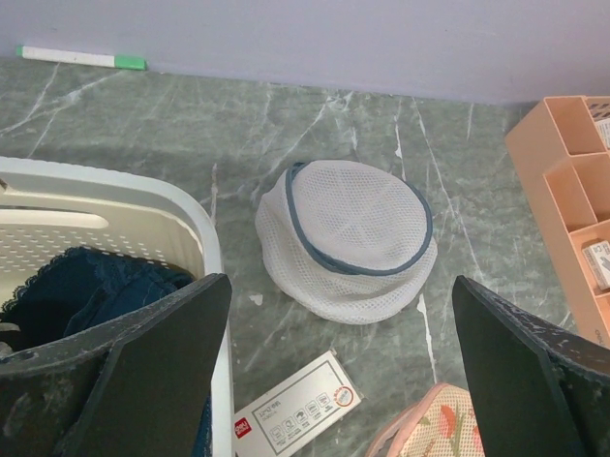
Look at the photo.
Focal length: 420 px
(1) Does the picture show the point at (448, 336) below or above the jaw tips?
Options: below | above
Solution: below
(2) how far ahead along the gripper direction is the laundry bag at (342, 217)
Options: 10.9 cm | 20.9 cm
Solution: 20.9 cm
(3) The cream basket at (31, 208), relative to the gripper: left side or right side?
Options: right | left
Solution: left
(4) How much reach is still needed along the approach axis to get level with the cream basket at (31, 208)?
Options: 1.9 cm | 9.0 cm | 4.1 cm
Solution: 9.0 cm
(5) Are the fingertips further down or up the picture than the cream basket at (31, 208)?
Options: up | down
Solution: down
